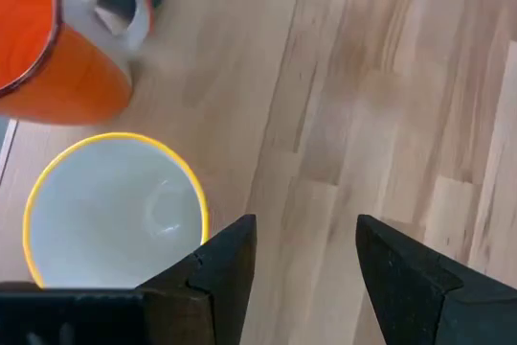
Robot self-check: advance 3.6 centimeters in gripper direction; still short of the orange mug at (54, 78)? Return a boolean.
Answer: True
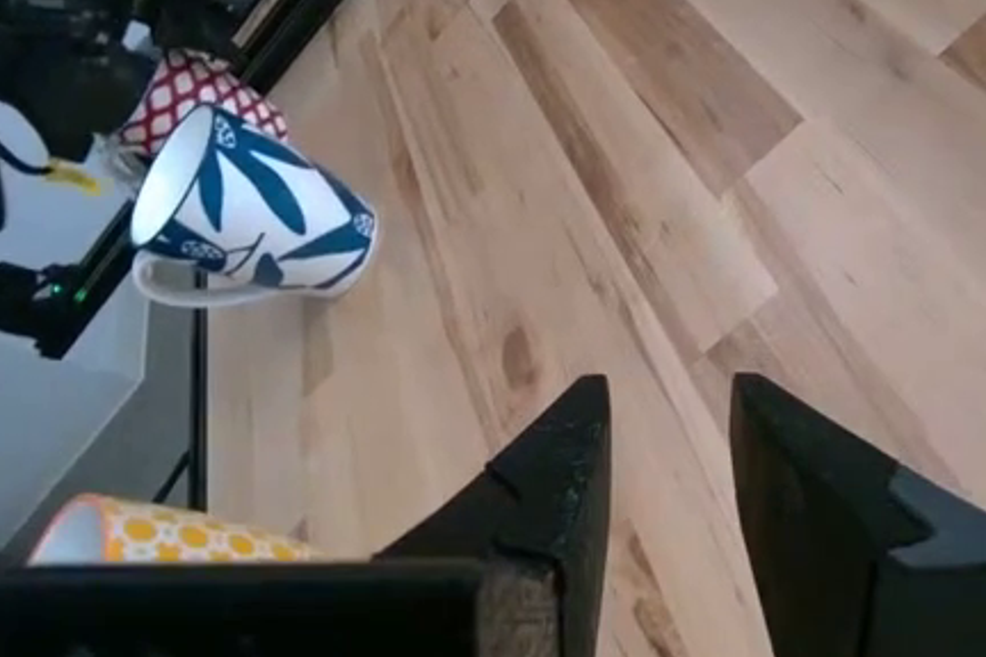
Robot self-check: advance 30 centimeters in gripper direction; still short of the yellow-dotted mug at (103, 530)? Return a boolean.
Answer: False
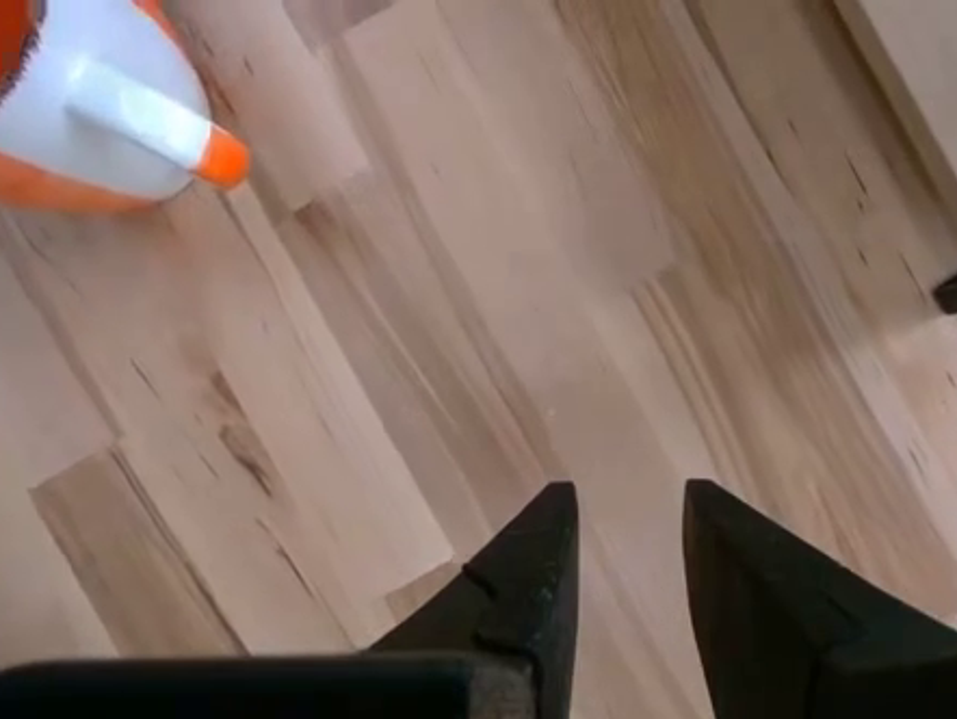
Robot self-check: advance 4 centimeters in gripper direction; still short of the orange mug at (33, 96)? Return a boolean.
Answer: True
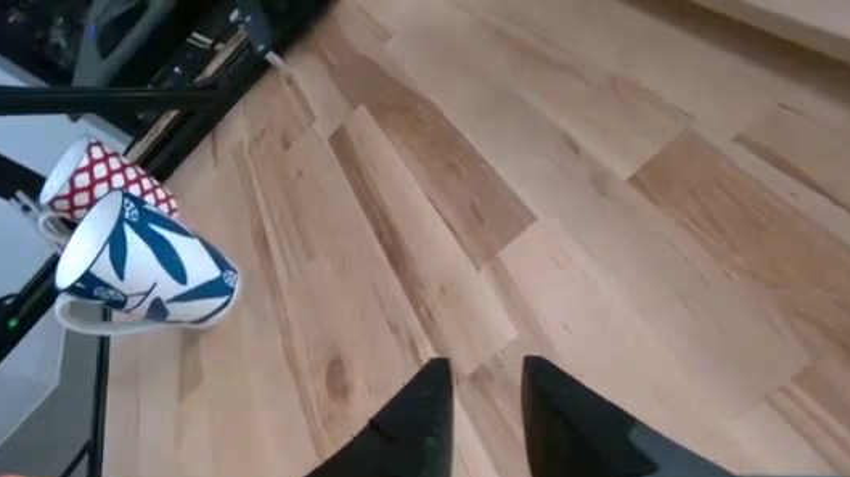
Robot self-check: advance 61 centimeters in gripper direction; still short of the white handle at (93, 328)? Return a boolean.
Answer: False
